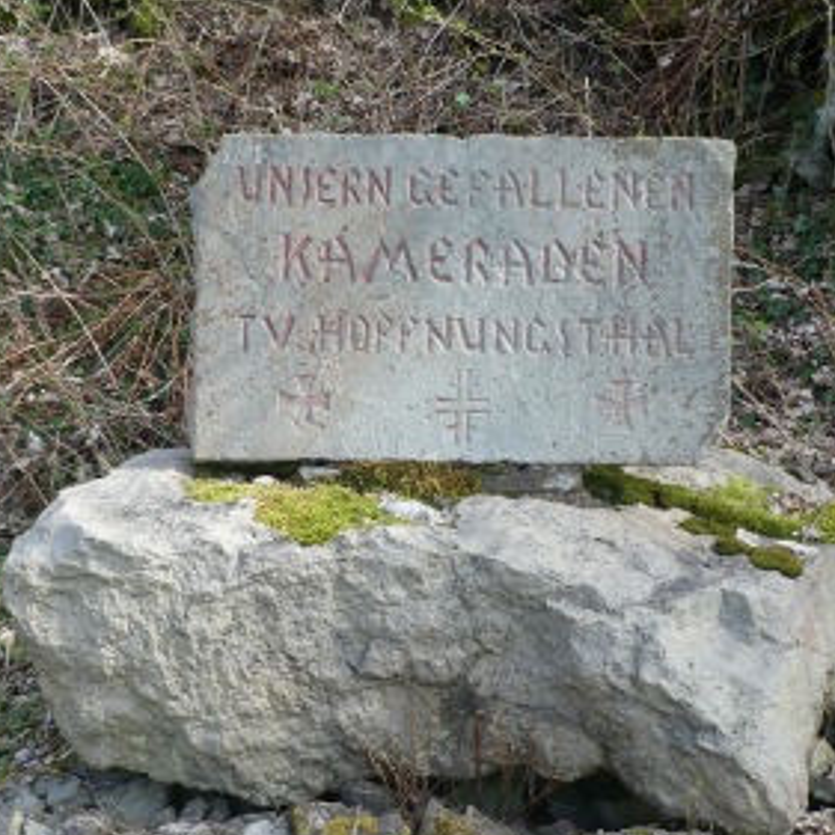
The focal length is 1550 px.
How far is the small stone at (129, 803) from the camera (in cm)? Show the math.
Endpoints: (97, 801), (168, 801)
Real span ≈ 19.2 cm
Apparent span = 168 − 97 = 71 px
Distance = focal length × real span / apparent span = 1550 × 19.2 / 71 = 419.2 cm
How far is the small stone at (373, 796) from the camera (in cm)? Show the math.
Endpoints: (342, 788), (399, 805)
Real span ≈ 15.9 cm
Apparent span = √((399 − 342)² + (805 − 788)²) = 59 px
Distance = focal length × real span / apparent span = 1550 × 15.9 / 59 = 417.7 cm
